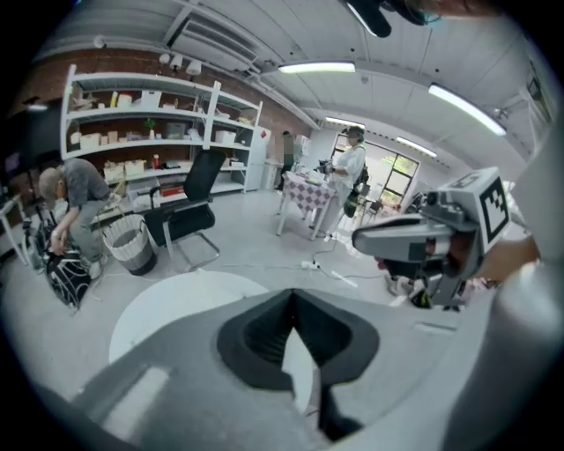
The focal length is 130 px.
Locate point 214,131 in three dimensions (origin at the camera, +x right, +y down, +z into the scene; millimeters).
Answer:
(-1386, -1747, 2073)

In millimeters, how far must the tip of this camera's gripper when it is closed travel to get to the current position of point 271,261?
1317

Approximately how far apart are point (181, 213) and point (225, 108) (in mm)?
2435

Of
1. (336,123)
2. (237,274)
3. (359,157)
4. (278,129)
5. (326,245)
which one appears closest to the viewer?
(237,274)

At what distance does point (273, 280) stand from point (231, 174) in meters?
2.645

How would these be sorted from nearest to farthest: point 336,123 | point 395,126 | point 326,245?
point 326,245
point 395,126
point 336,123

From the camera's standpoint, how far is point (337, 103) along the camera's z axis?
2633 mm

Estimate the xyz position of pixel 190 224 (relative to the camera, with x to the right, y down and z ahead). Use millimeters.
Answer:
(-725, 13, 876)

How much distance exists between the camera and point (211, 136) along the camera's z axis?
81.76 inches

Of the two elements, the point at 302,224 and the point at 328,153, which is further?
the point at 328,153

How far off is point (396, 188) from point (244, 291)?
5.931 meters

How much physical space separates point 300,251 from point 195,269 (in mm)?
1150

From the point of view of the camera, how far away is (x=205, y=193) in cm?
89.9

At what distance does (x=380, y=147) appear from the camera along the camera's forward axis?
12.757ft

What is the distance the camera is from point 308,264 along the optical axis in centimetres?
142.8

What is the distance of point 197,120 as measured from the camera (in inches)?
66.51

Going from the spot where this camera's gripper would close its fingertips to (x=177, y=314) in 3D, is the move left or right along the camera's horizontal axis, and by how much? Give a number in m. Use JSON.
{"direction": "left", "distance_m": 0.257}

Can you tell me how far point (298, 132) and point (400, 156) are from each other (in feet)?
12.619

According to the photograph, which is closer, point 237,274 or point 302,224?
point 237,274

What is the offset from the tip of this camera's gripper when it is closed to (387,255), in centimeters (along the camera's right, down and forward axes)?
(9.4, -2.0, 0.4)

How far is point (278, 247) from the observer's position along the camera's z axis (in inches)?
62.18

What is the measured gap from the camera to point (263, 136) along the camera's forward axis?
2.537 m

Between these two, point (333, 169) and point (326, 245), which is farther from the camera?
point (326, 245)

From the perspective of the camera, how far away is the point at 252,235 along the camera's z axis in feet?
5.439

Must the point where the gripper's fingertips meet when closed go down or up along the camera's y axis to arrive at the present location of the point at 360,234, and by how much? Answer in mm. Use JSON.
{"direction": "up", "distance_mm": 40}

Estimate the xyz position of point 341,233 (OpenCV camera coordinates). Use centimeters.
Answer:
(99.0, 20.7, 230.6)

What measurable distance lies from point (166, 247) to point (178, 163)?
1.411m
